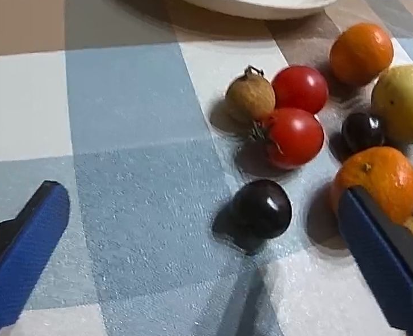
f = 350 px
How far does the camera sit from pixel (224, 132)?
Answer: Close to 17.2 centimetres.
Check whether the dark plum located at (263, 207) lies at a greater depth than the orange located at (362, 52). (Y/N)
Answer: N
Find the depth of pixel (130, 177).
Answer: Around 14.9 centimetres.
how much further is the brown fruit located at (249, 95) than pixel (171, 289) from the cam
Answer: 2.6 centimetres.
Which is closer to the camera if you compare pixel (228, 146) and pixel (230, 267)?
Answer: Pixel (230, 267).
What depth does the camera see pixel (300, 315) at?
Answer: Roughly 13.8 centimetres from the viewpoint.
